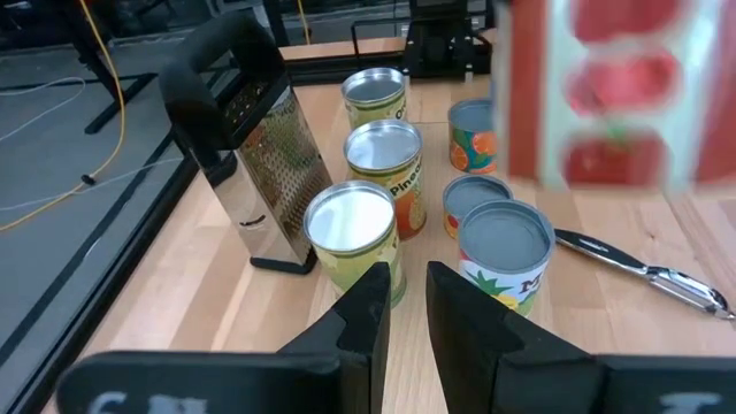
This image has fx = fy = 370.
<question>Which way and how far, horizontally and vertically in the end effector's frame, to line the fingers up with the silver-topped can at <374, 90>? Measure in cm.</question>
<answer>left 0.8 cm; up 4.1 cm</answer>
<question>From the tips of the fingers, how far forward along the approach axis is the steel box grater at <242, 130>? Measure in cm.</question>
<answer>20.7 cm</answer>
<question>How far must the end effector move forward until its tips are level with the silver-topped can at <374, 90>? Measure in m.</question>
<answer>0.312 m</answer>
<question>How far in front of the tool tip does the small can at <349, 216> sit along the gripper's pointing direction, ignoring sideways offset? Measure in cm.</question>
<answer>15.9 cm</answer>
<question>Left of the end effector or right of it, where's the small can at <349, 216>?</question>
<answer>left</answer>
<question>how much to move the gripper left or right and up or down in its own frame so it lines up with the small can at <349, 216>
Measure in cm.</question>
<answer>left 2.7 cm; down 4.2 cm</answer>
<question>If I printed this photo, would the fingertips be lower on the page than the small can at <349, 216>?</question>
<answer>yes</answer>
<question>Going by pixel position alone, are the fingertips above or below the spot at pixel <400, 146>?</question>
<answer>below</answer>
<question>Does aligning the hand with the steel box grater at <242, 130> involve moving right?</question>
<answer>no</answer>
